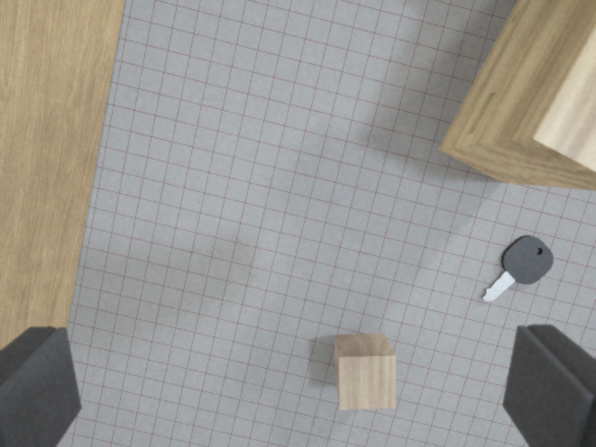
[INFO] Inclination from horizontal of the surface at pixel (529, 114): 90°
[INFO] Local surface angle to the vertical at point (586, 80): 90°
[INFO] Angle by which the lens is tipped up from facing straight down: 8°
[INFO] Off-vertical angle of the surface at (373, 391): 90°
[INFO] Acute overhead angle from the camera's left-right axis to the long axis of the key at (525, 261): 45°
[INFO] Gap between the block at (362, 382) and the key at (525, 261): 6 cm
